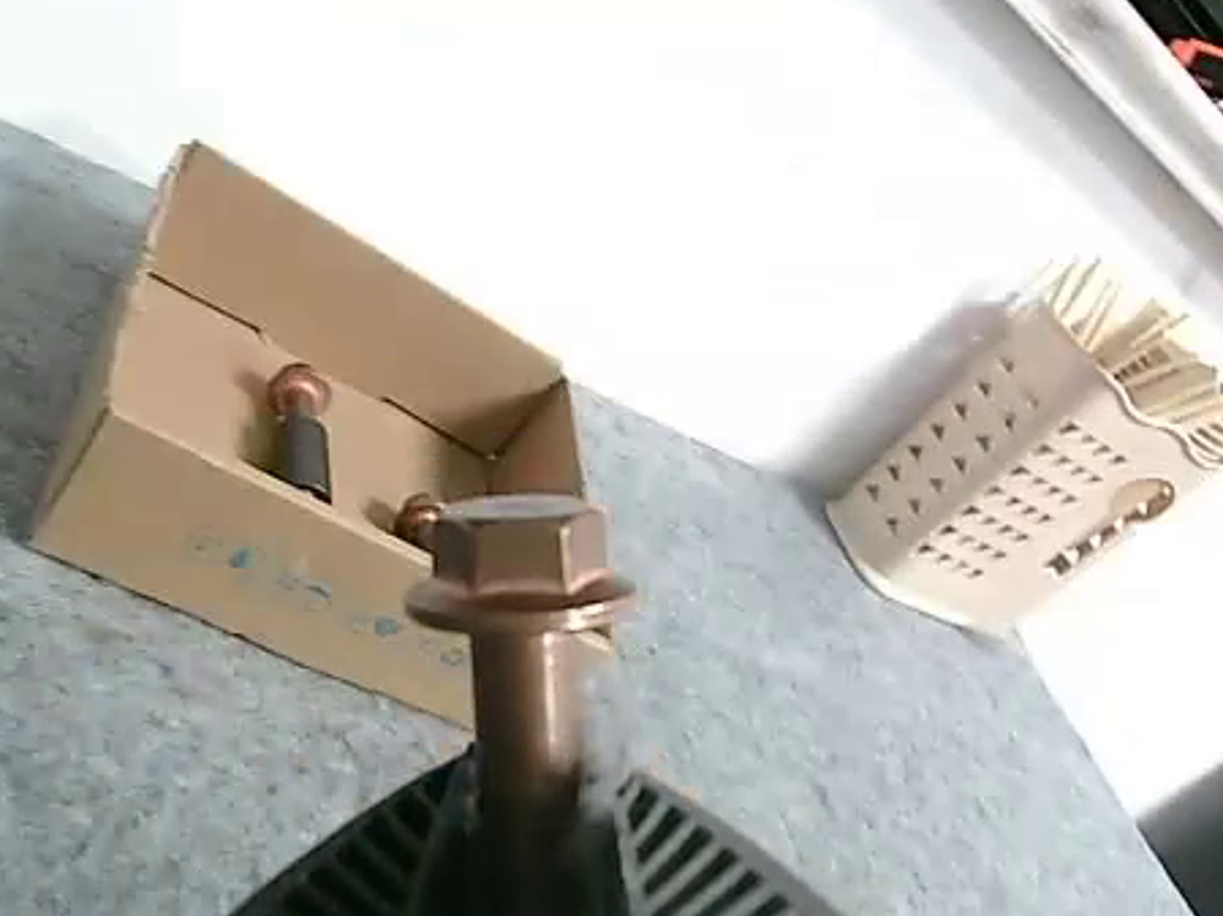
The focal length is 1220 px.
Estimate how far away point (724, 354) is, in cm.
59.2
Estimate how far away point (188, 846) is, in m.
0.273
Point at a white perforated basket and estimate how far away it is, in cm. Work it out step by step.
Location: (1031, 466)
Endpoints: (866, 576), (1178, 340)
Size in the image = sqrt((1178 - 866)^2 + (576 - 340)^2) = 391 px
Actual size ≈ 19.7 cm
Distance from the camera = focal length * actual size / size in the image = 1220 * 19.7 / 391 = 61.5 cm
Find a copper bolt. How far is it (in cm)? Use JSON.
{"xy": [523, 602], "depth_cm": 10.2}
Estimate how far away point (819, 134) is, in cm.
51.3
